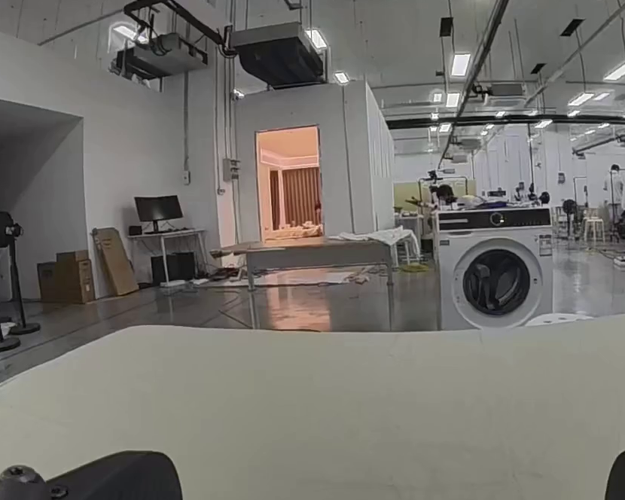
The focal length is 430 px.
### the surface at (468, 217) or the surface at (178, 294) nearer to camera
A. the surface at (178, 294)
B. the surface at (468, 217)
B.

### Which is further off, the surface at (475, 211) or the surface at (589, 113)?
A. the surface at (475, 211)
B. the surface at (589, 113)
B.

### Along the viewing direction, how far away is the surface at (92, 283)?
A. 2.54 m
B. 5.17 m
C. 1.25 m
B.

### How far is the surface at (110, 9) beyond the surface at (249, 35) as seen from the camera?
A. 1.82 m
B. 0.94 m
B.

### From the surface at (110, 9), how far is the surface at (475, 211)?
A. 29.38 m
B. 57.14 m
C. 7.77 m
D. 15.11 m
C.

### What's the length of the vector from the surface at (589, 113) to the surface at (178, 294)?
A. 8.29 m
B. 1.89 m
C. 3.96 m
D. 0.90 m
A.

